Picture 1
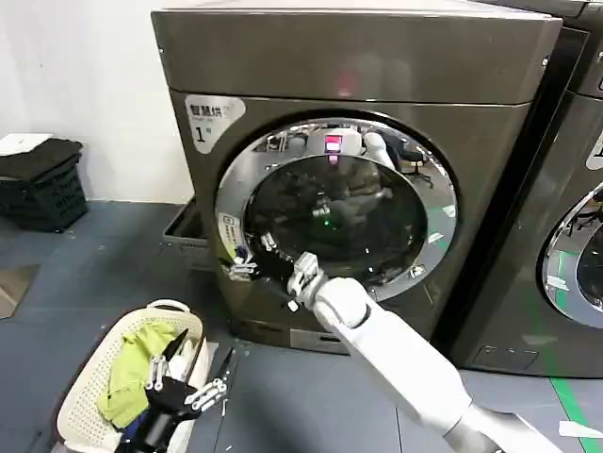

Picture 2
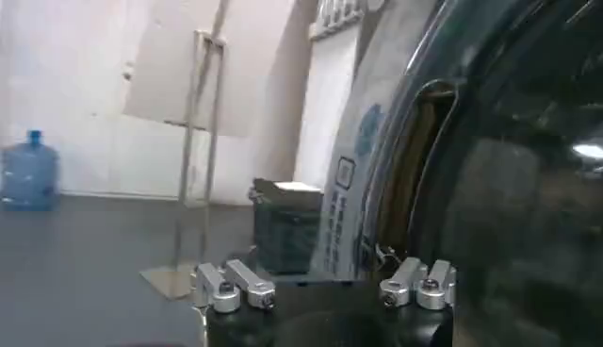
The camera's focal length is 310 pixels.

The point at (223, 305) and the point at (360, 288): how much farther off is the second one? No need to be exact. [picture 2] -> roughly 3 centimetres
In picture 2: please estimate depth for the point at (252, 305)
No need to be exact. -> roughly 13 centimetres
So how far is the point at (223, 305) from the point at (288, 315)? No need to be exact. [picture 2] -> roughly 3 centimetres
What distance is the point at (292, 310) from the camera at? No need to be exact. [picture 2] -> roughly 13 centimetres
